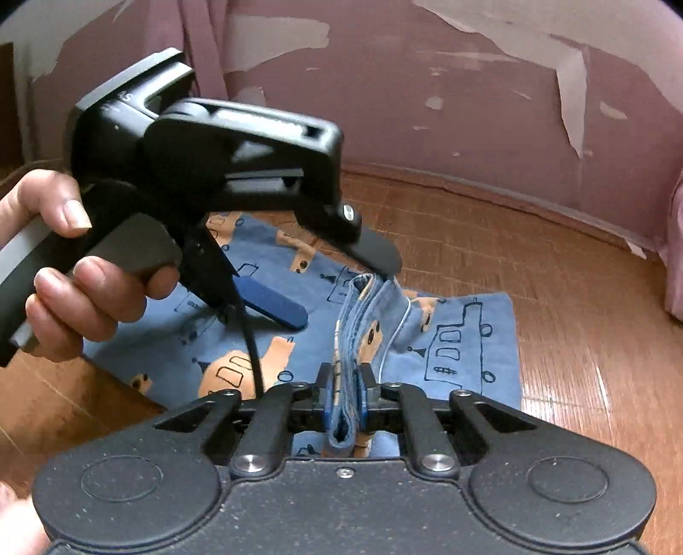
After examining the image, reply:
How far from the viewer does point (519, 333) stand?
0.252 m

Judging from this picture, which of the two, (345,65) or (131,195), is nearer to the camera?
(131,195)

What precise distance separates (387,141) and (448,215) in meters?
0.208

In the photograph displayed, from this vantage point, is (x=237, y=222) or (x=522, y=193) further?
(x=522, y=193)

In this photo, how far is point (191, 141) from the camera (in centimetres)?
11.0

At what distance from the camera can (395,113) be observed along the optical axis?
1.581 feet

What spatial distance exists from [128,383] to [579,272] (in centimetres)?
47.9

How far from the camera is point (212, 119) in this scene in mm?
106

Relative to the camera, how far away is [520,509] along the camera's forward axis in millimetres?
42

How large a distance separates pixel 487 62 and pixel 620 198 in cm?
35.0

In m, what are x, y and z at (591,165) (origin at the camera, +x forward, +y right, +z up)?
(0.422, 0.430, 0.236)

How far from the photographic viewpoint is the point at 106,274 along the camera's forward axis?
11.4 centimetres

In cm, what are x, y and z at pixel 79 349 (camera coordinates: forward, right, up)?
(12.0, -13.7, -2.6)

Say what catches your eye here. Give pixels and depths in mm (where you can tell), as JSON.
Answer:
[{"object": "pants", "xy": [461, 342], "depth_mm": 236}, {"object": "upright ridge", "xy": [363, 308]}]

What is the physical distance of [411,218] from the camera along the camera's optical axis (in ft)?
1.266

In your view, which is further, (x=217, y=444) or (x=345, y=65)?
(x=345, y=65)

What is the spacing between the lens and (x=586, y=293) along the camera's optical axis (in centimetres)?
30.7

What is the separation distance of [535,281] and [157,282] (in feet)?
1.123
